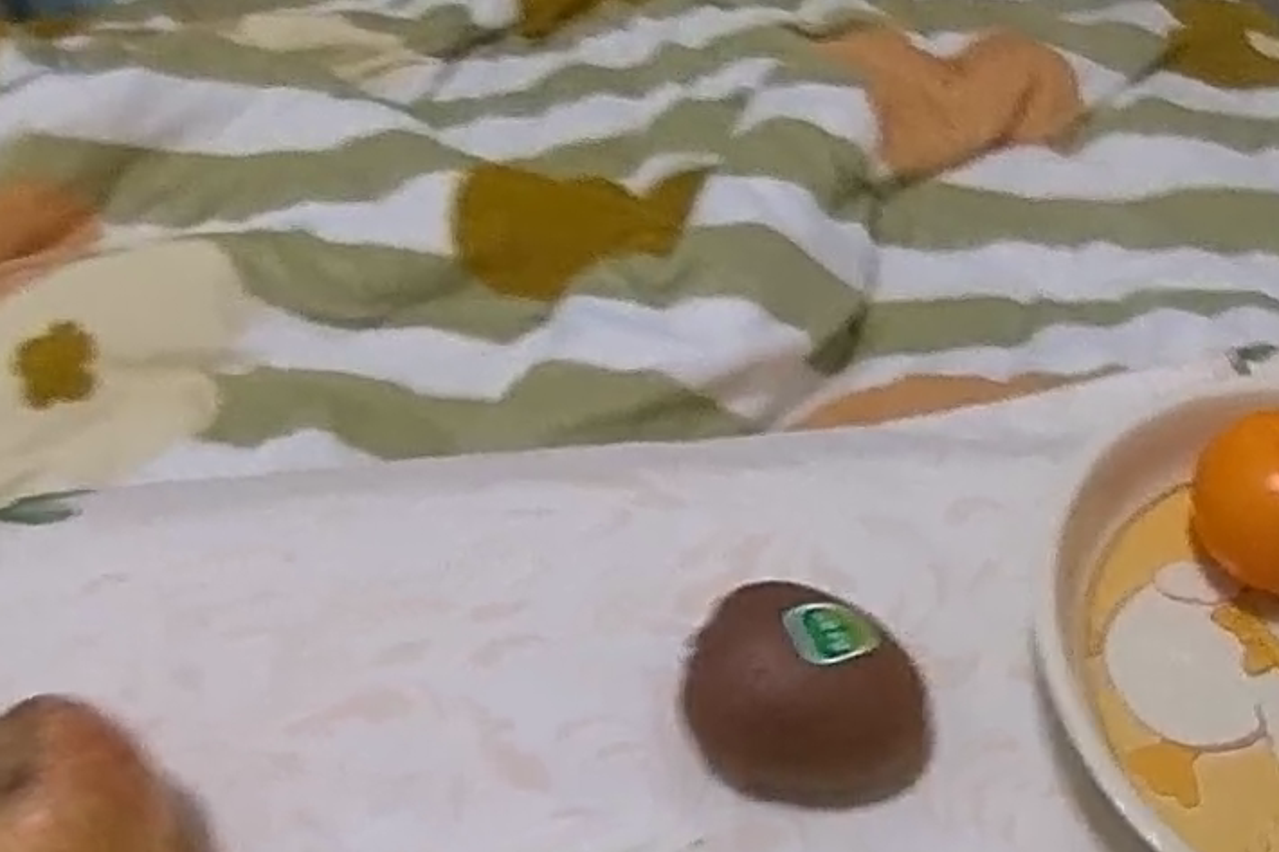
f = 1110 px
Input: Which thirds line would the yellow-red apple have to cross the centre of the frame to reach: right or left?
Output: right
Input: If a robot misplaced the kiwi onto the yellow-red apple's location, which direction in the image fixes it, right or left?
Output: right
